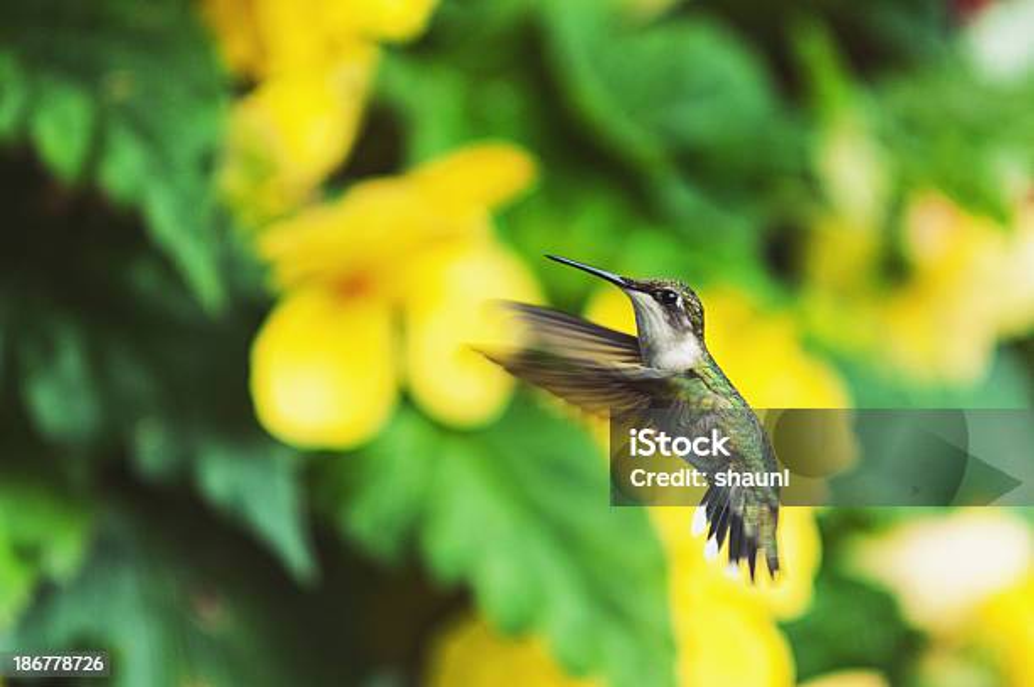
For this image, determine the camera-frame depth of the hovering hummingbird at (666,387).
Approximately 41.5 centimeters.

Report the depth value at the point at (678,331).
Around 42.3 centimeters.

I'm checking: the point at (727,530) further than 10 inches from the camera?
Yes

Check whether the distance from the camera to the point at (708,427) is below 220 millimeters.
No

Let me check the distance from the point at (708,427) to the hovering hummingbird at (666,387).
I get 1.2 centimeters.

